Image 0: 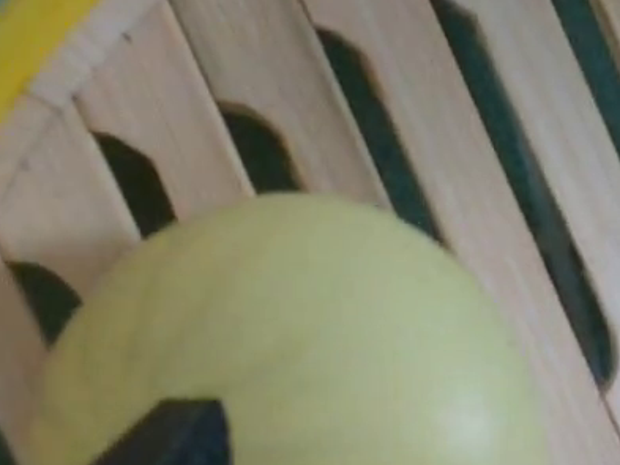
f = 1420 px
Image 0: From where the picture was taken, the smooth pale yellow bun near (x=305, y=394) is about 13 centimetres away.
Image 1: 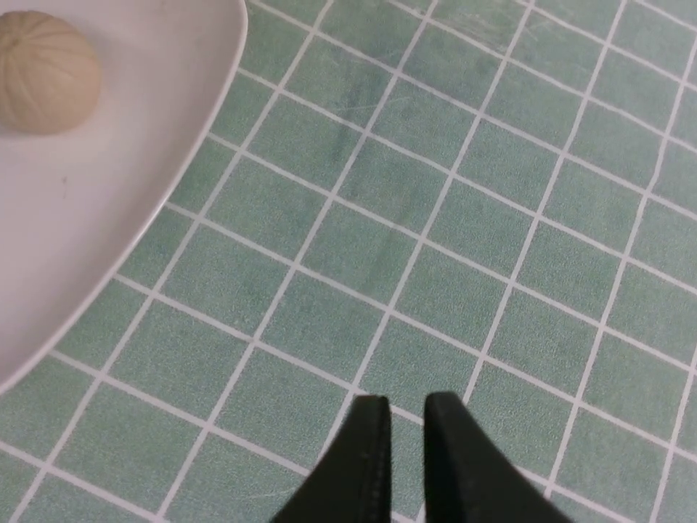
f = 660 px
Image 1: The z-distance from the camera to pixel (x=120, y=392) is 28 centimetres.
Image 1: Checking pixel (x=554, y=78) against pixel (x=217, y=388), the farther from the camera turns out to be pixel (x=554, y=78).
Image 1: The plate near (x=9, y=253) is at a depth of 29 centimetres.
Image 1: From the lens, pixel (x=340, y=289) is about 31 centimetres away.
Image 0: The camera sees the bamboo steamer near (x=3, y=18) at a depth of 14 centimetres.
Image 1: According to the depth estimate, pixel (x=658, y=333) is 32 centimetres from the camera.
